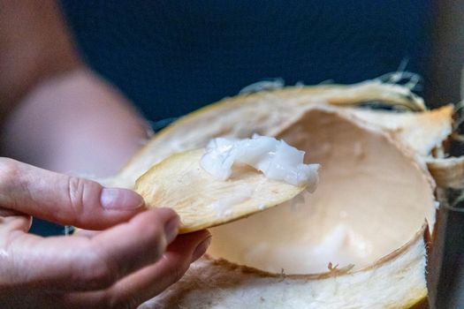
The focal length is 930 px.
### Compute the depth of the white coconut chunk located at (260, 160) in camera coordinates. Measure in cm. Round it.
Roughly 31 centimetres.

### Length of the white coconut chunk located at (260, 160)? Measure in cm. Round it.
Around 4 centimetres long.

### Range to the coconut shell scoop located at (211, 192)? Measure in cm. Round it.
It's about 31 centimetres away.

